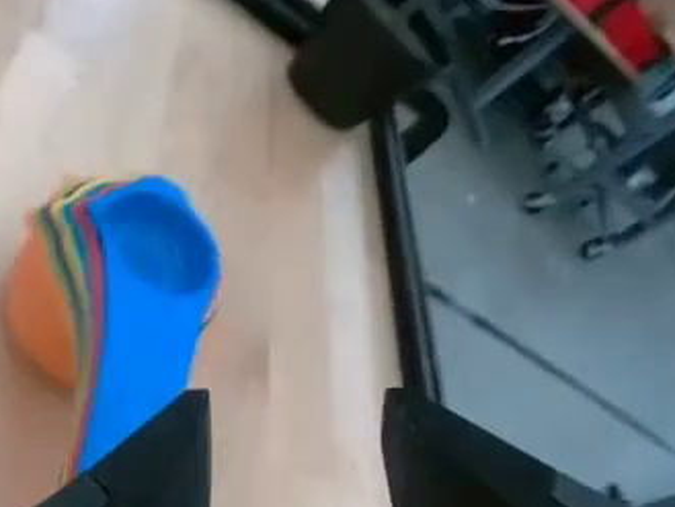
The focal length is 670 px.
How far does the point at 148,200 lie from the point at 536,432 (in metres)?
2.409

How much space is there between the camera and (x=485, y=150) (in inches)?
150.26

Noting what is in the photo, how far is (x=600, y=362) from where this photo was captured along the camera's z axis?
3226 mm

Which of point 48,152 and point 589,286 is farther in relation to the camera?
point 589,286

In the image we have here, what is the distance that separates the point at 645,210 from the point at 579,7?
121.7 centimetres

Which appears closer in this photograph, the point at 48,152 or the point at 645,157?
the point at 48,152

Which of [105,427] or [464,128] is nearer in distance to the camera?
[105,427]

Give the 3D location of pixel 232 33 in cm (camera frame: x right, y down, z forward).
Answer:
(-8.9, -18.2, 55.8)

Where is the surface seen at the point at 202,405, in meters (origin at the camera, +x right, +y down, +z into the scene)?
(-0.020, 0.023, 0.095)

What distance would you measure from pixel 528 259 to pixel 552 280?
0.185m

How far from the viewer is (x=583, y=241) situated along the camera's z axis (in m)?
4.089

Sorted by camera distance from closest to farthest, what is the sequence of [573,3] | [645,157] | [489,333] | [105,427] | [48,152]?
[105,427], [48,152], [489,333], [573,3], [645,157]

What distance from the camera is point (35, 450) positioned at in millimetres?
239

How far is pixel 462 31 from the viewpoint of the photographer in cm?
412.5

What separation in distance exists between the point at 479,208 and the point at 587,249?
106.6cm

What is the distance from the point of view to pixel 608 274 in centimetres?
409.2

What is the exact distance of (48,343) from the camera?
240 mm

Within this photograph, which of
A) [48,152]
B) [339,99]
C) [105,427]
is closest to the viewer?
[105,427]

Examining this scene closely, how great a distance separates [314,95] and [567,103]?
375.6cm

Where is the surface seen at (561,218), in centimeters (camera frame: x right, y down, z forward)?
(125.3, -18.9, 406.0)

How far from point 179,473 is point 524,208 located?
3768 millimetres

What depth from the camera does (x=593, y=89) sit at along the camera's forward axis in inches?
145.37

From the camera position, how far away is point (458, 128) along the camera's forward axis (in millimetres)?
3766
